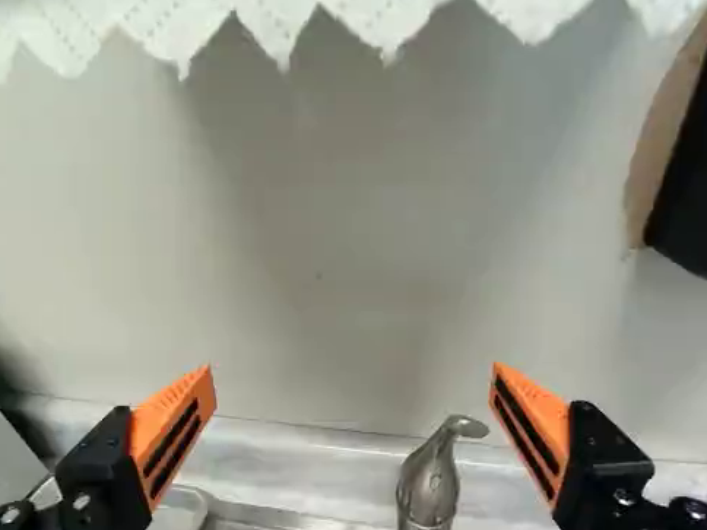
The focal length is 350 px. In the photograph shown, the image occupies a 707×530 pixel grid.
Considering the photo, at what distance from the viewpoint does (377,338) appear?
335 millimetres

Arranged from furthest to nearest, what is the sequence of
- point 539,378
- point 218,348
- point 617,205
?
point 218,348 → point 539,378 → point 617,205

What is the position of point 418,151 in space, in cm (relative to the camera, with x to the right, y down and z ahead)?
(4.6, -8.0, 25.8)

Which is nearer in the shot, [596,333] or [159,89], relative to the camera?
[159,89]

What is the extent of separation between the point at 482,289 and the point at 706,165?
0.154 meters

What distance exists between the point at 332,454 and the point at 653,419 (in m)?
0.333

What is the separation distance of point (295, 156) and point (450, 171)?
0.116 metres

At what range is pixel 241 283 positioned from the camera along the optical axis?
1.088 feet

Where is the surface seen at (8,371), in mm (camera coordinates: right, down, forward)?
(-473, 146, 453)

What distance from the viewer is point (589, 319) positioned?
29.5 centimetres

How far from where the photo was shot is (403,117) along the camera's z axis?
0.251m

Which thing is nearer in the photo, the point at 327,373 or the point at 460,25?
the point at 460,25

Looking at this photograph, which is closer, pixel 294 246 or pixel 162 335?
pixel 294 246

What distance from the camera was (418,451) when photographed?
261mm

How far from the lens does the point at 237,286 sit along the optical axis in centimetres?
33.4

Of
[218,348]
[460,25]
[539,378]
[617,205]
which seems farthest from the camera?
[218,348]

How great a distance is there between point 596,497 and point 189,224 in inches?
12.72

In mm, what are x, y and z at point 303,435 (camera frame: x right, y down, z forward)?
(-60, 205, 401)

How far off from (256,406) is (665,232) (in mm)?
416

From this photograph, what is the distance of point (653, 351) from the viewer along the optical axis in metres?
0.299

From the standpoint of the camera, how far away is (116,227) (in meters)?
0.324

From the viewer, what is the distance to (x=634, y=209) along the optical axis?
0.253m

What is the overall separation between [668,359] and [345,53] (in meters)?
0.364
